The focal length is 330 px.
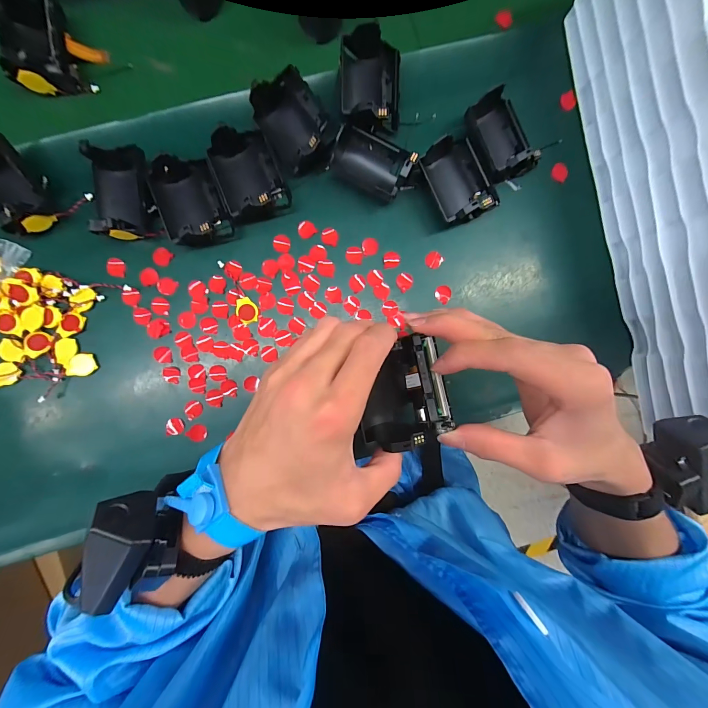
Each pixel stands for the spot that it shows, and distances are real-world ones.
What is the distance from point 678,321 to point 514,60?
0.29 m

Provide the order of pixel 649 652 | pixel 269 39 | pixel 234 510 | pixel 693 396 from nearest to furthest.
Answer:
1. pixel 234 510
2. pixel 649 652
3. pixel 693 396
4. pixel 269 39

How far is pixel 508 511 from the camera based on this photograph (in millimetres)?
1055

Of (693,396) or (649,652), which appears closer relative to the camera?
(649,652)

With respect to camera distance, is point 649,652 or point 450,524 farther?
point 450,524

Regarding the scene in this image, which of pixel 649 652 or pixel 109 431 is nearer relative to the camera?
pixel 649 652

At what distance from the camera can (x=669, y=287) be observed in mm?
284

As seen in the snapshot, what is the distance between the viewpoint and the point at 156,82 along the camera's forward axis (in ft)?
1.03

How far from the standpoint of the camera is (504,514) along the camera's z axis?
1.05 metres

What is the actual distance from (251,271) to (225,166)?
9.2 cm

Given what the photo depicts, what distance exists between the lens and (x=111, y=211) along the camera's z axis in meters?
0.29

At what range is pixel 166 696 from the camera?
0.607ft

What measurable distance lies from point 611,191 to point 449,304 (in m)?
0.19

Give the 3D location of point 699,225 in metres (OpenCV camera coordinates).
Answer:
(0.264, -0.098, 0.253)

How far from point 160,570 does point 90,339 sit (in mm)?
226

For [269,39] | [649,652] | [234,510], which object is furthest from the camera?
[269,39]

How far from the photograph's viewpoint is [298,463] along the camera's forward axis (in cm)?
17.0

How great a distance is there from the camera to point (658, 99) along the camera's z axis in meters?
0.26

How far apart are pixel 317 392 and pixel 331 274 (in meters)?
0.18

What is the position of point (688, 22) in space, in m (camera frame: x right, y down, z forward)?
(0.237, -0.235, 0.235)

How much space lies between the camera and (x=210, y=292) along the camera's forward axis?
31.1cm

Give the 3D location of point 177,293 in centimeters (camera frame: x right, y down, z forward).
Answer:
(-16.4, -5.6, 30.8)

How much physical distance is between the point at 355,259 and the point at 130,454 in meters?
0.28
